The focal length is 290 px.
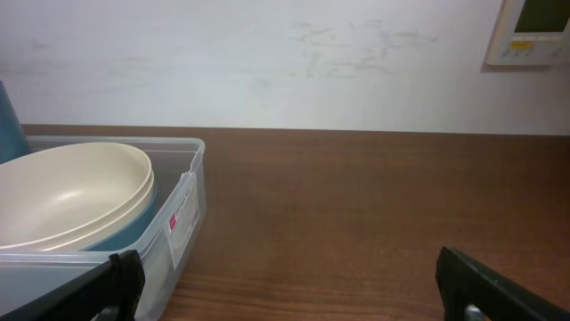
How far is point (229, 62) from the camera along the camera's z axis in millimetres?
565

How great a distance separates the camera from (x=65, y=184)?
341mm

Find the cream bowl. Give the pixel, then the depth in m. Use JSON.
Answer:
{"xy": [72, 193], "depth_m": 0.345}

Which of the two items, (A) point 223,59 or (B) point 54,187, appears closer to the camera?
(B) point 54,187

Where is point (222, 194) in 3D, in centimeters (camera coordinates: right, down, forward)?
(-8.7, 5.1, 41.8)

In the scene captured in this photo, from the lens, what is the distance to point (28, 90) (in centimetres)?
62.7

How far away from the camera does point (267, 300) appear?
0.271m

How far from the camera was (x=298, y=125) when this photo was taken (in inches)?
24.26

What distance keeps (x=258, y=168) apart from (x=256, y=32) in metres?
0.257

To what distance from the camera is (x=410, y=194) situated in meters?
0.412

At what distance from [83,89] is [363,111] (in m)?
0.597

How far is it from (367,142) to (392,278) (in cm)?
31.4

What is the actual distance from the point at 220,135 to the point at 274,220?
0.947 feet

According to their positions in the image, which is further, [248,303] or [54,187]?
[54,187]

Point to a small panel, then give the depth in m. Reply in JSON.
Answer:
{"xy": [527, 32], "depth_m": 0.481}

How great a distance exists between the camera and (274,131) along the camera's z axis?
1.997 feet

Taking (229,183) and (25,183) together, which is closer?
(25,183)

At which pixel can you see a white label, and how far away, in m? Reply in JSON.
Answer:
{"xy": [181, 214], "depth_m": 0.274}

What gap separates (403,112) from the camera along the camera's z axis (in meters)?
0.583

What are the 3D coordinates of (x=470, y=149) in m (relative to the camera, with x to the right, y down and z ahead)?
(0.346, -0.019, 0.526)
